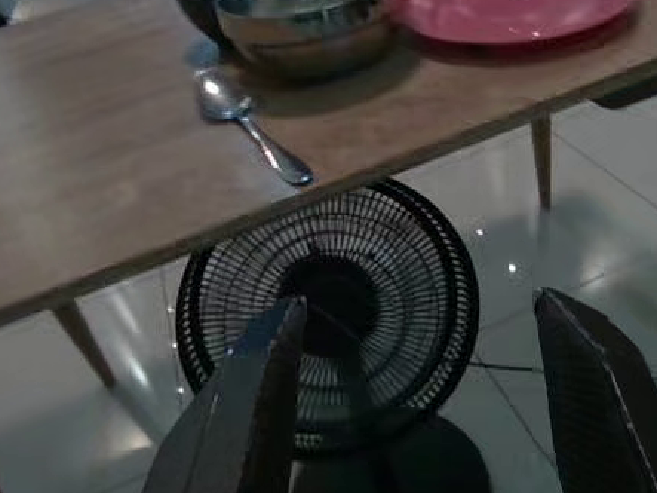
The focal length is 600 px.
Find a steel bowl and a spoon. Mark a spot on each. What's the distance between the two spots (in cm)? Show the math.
Steel bowl: pixel (312, 17), depth ≈ 44.3 cm
Spoon: pixel (223, 101), depth ≈ 46.0 cm
Gap in the image plane ≈ 9.1 cm
Depth gap = 46.0 - 44.3 = 1.7 cm
Straight-line distance = √(gap in the image plane² + depth gap²) = √(9.1² + 1.7²) = 9.3 cm
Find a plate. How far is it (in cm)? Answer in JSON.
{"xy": [519, 0], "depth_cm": 51.0}
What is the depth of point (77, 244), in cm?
35.4
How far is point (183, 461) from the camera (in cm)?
7.0
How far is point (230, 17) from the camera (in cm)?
47.9
